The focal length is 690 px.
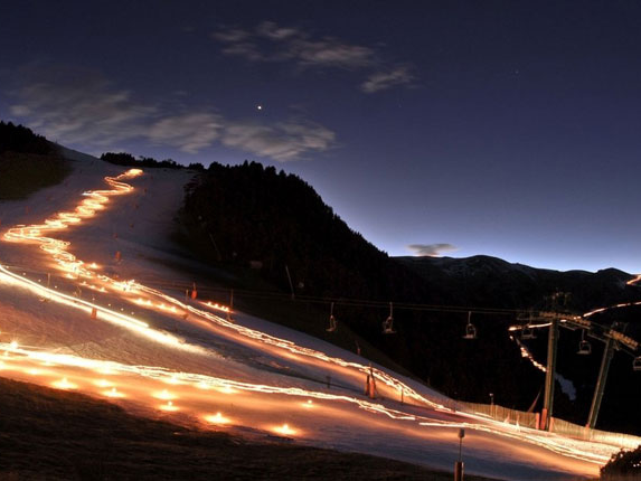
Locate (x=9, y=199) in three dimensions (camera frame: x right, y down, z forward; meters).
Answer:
(-26.16, -3.43, 57.87)

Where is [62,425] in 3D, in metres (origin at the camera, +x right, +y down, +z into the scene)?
(-3.98, 2.85, 10.59)

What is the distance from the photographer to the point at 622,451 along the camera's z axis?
13.2 m

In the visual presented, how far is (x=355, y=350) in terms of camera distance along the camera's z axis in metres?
43.0

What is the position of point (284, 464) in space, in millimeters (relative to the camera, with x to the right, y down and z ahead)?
(-542, 3398, 10387)

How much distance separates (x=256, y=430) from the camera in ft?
45.1

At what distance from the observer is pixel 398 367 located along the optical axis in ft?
146

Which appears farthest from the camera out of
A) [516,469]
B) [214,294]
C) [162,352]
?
[214,294]

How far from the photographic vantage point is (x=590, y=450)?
2269cm

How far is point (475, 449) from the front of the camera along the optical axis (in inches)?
677

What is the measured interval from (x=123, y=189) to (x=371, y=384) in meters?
50.7

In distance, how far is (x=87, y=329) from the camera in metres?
21.6

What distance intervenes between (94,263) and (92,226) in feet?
42.4

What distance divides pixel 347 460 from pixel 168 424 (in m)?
3.41

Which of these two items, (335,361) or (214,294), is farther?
(214,294)

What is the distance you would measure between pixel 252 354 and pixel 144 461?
16.5 meters

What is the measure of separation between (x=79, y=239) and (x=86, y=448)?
36.2m

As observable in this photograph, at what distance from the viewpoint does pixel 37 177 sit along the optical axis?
225 feet

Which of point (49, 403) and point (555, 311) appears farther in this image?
point (555, 311)

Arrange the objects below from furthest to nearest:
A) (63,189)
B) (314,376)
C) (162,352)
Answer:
1. (63,189)
2. (314,376)
3. (162,352)

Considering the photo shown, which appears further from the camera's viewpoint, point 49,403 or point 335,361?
point 335,361

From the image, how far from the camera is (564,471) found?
1549 centimetres

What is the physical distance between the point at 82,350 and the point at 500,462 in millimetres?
11663
